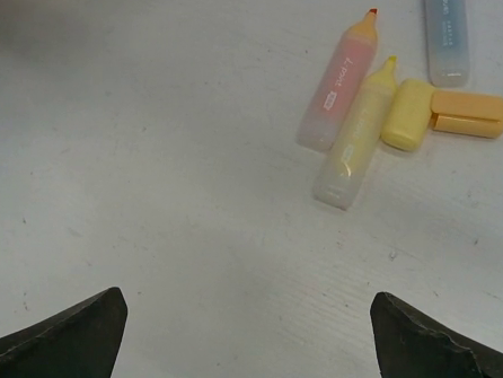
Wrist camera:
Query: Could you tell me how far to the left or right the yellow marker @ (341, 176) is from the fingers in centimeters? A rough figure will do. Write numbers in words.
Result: Right: five centimetres.
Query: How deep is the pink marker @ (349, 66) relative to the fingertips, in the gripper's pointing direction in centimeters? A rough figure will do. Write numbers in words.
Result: Eighteen centimetres.
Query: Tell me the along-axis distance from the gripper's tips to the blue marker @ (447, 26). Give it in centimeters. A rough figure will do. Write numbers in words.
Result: Twenty centimetres.
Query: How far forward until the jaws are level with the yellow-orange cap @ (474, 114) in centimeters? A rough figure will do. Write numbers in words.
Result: Fourteen centimetres.
